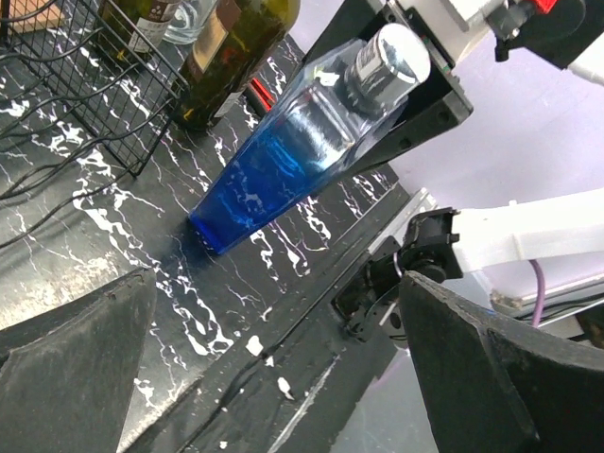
Q1. With view-space z negative in front of the camera, would the wine bottle at (146,22) or the cap at (391,64) have a z of greater magnitude? Answer the cap at (391,64) or the wine bottle at (146,22).
Options: the wine bottle | the cap
A1. the wine bottle

Q2. If the column index for the wine bottle at (146,22) were accidentally copied from the cap at (391,64), would it be too small or too large, with columns numbered left to right?
Options: too large | too small
A2. too large

Q3. To start with the leftmost of the two items in the image, which should the arm pick up, the cap at (391,64) or the wine bottle at (146,22)?
Options: the wine bottle | the cap
A3. the wine bottle

